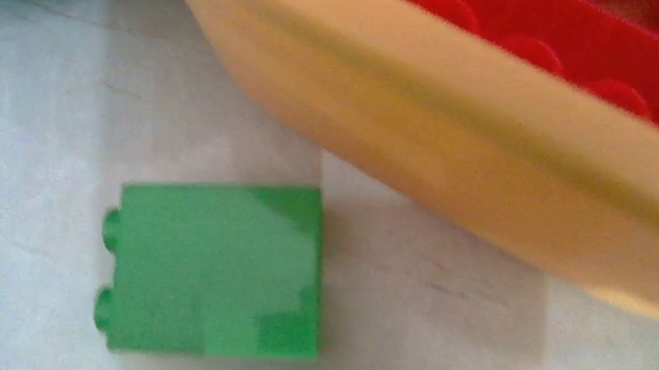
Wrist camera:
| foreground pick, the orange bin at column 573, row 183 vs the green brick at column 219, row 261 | The orange bin |
